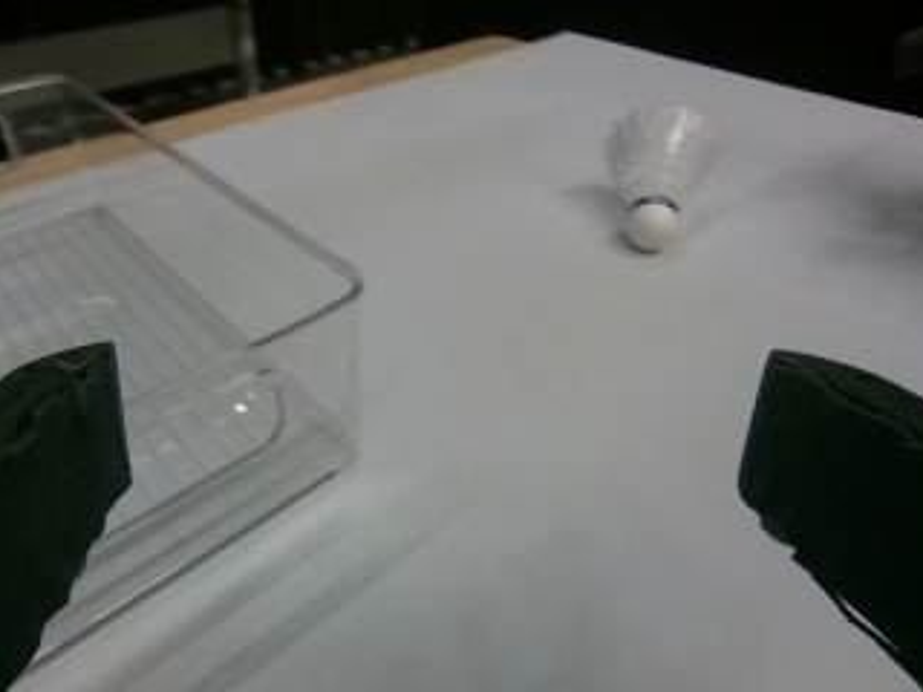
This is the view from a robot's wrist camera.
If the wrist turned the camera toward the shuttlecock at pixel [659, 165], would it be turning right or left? right
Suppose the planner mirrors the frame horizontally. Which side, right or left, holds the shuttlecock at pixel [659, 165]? left
